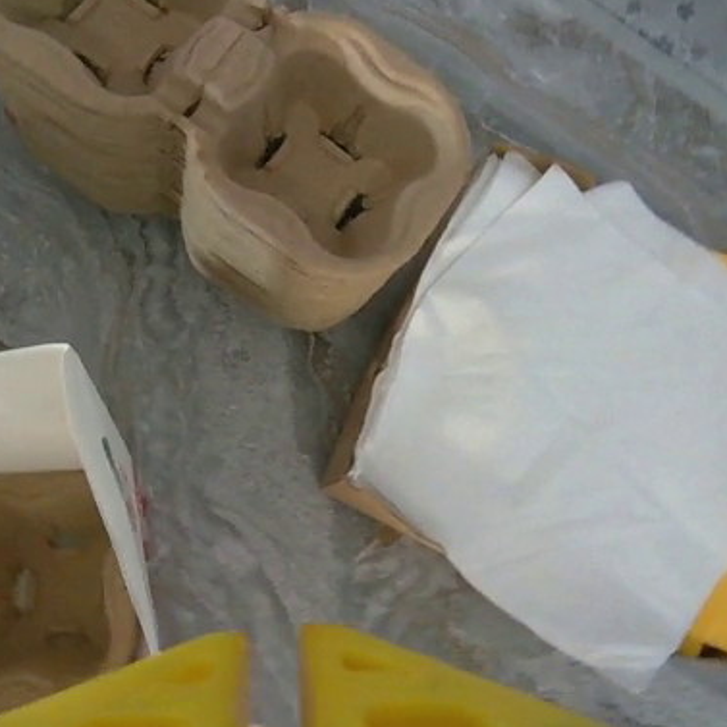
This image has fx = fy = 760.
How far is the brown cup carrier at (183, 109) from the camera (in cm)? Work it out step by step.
True span ~ 12.6 cm
Opposite edges: (108, 207), (267, 1)
Span in the image = sqrt((267 - 108)**2 + (207 - 1)**2) = 260 px
Depth = focal length * true span / span in the image = 760 * 12.6 / 260 = 36.8 cm
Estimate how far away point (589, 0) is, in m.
0.50
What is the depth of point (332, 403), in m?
0.42
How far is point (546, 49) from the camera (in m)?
0.49
